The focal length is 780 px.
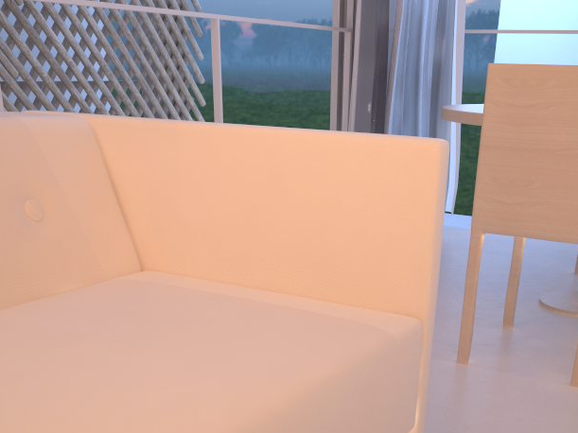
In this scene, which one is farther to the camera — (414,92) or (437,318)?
(414,92)

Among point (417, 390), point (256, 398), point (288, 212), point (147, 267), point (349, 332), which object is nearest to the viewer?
point (256, 398)

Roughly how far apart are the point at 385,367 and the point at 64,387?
26 cm

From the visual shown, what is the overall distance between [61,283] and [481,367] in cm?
66

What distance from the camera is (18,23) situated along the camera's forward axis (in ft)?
11.9

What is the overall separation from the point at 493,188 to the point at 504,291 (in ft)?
1.79

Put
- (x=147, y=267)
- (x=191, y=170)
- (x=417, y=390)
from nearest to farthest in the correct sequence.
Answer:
(x=417, y=390) < (x=191, y=170) < (x=147, y=267)

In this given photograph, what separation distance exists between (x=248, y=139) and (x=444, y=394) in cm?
48

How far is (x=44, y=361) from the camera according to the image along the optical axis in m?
0.54

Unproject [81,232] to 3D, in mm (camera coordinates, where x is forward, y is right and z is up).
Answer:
(816, -204, -18)

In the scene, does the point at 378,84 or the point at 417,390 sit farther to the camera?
the point at 378,84

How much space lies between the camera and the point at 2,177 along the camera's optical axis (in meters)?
0.76

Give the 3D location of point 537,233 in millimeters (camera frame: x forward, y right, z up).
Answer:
(1100, 339, -22)

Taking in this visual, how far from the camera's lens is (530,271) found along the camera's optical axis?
5.89 ft

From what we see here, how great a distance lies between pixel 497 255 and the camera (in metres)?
1.96

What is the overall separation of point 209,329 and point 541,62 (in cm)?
808

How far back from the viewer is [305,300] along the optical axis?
74 centimetres

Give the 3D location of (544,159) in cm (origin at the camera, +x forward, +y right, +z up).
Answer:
(109, 34, 7)

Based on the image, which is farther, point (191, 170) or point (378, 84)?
point (378, 84)

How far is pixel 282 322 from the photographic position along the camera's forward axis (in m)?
0.65

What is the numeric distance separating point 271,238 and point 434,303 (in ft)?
0.56

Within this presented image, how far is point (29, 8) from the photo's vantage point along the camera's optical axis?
3623mm

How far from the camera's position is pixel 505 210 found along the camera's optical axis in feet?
3.67
